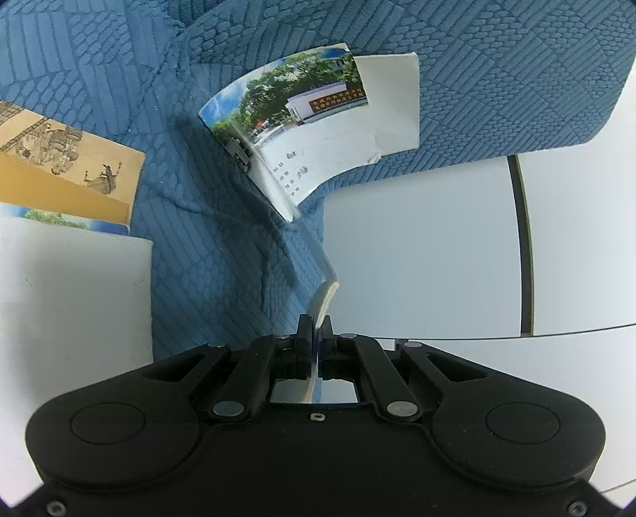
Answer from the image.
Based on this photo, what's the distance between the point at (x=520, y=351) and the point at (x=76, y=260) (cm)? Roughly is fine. I get 60 cm.
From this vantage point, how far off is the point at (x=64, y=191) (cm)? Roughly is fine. Close to 12 cm.
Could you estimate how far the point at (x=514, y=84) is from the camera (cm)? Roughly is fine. That's 25 cm.
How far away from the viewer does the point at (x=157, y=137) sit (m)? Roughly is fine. Depth: 0.21 m.
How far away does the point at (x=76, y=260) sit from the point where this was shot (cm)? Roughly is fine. Maybe 11 cm.
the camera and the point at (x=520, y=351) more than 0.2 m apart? Yes
